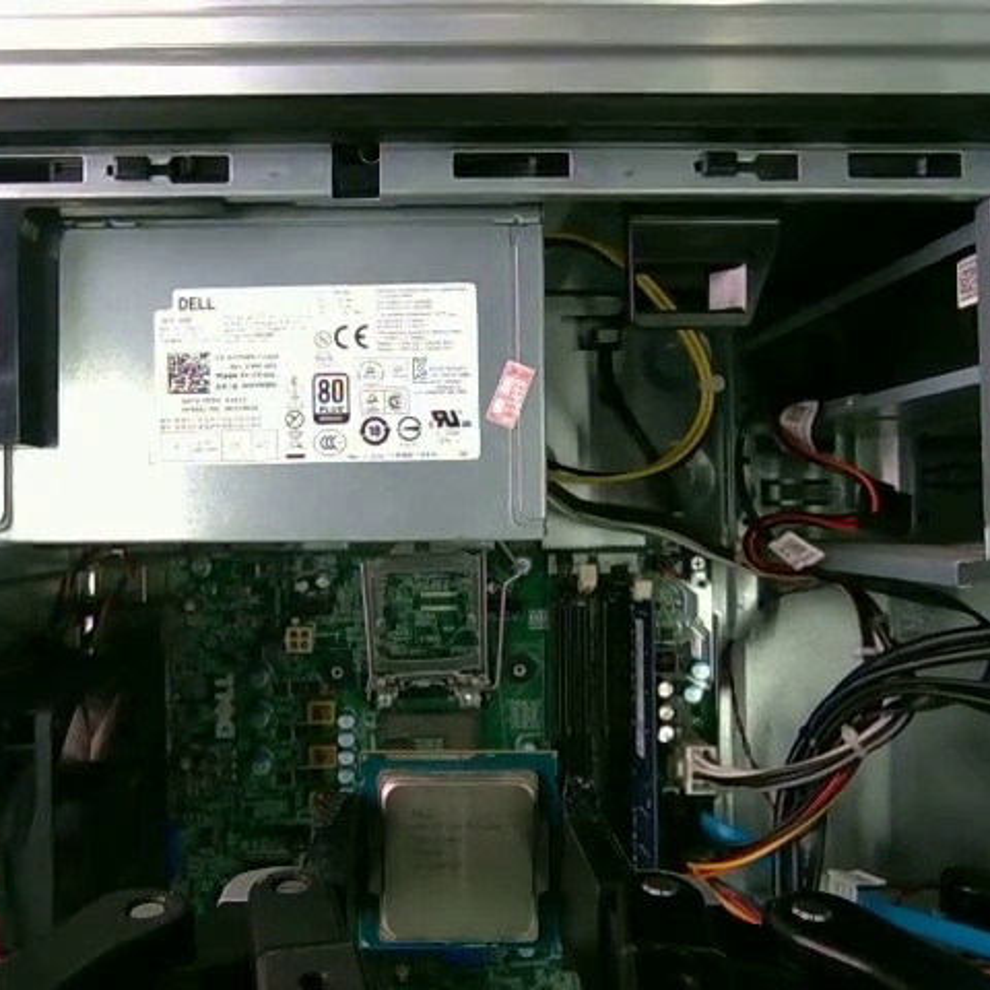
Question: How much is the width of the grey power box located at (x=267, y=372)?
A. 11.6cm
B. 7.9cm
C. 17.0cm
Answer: B

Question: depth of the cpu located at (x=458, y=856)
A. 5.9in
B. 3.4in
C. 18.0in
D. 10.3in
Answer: A

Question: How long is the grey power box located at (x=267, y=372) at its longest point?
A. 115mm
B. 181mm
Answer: A

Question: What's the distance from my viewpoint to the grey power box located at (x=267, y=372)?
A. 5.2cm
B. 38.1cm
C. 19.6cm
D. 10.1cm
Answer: C

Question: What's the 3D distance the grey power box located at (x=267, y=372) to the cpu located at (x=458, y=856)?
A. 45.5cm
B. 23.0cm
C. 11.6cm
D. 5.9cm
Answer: C

